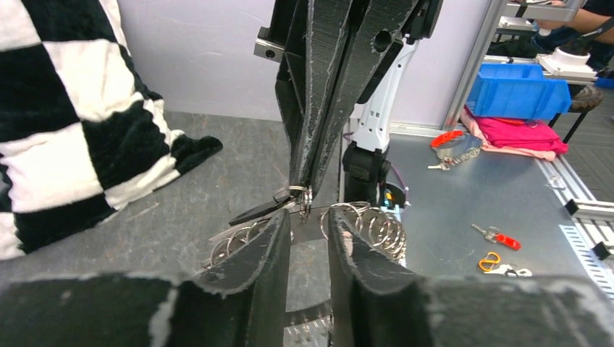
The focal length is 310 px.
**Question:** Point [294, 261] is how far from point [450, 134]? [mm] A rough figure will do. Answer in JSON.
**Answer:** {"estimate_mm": 576}

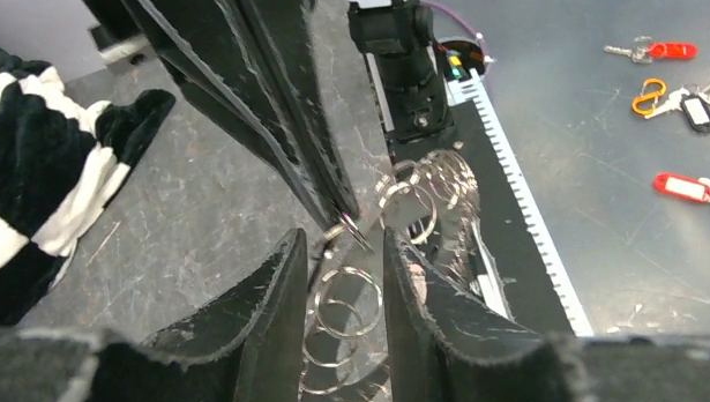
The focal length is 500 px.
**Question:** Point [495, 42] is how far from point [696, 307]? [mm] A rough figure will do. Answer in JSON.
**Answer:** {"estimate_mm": 381}

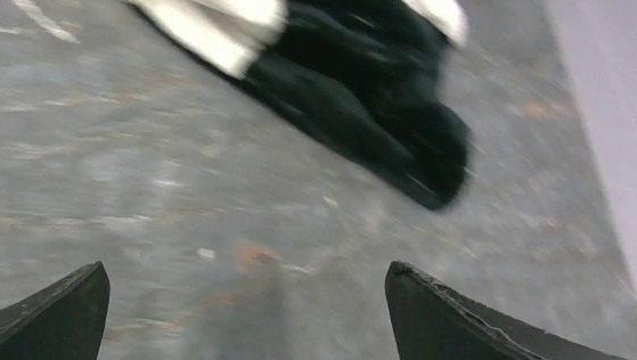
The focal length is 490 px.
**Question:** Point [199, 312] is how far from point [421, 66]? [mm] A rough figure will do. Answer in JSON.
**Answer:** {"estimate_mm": 171}

